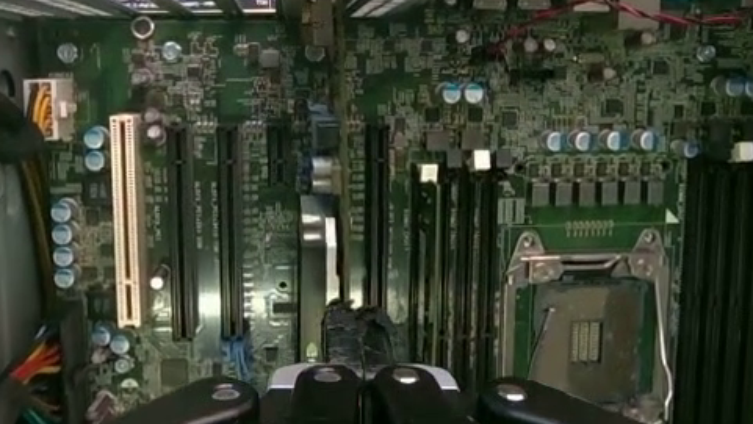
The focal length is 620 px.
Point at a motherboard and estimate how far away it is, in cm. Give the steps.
Pixel: (467, 168)
Opposite edges: (51, 198), (685, 199)
Size in the image = √((685 − 51)² + (199 − 198)²) = 634 px
Physical size ≈ 27.4 cm
Depth = focal length × physical size / size in the image = 620 × 27.4 / 634 = 26.8 cm
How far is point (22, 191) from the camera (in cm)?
24.7
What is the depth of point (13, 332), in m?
0.237
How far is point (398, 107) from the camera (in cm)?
26.0
